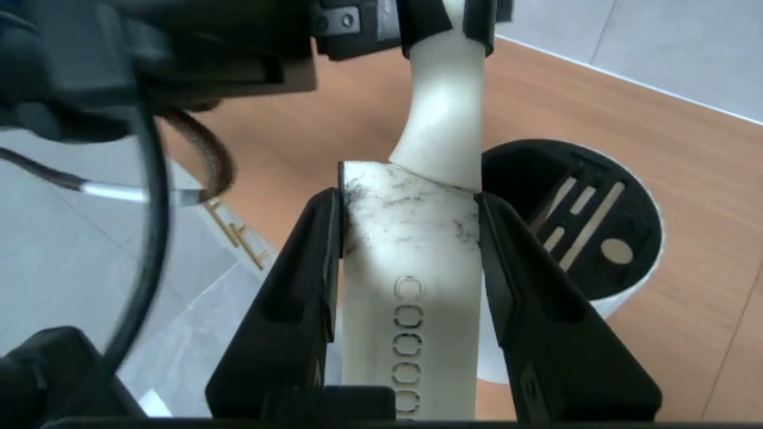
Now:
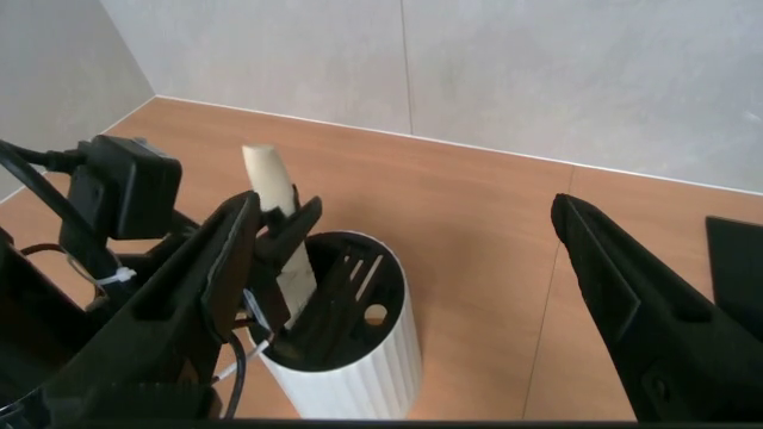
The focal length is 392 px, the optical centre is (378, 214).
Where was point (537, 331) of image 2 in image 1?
[729, 323]
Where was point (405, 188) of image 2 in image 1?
[573, 122]
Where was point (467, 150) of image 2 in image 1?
[660, 94]
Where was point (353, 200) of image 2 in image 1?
[508, 122]
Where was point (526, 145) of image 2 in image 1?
[750, 101]
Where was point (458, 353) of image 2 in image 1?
[622, 319]
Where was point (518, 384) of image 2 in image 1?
[696, 374]
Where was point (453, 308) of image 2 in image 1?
hidden
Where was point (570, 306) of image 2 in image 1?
out of view
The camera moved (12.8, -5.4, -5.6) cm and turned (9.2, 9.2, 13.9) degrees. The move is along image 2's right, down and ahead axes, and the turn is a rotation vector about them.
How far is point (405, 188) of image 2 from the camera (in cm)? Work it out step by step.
Same point in image 1: (573, 122)
Lens distortion: small
With the camera's turn undone = (573, 122) rotated by (-9.2, -9.2, -13.9) degrees = (478, 157)
Parallax in x = 478 - 405 = 73 px
Pixels from centre = 478 - 378 = 100 px
Depth = (focal length * move right - pixels from centre * move ahead) / parallax = (392 * 12.8 - 100 * (-5.6)) / 73 = (5017.6 - (-560)) / 73 = 5577.6 / 73 = 76.4 cm
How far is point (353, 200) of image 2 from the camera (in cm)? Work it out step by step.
Same point in image 1: (508, 122)
Lens distortion: small
With the camera's turn undone = (508, 122) rotated by (-9.2, -9.2, -13.9) degrees = (422, 169)
Parallax in x = 422 - 353 = 69 px
Pixels from centre = 422 - 378 = 44 px
Depth = (focal length * move right - pixels from centre * move ahead) / parallax = (392 * 12.8 - 44 * (-5.6)) / 69 = (5017.6 - (-246.4)) / 69 = 5264 / 69 = 76.3 cm
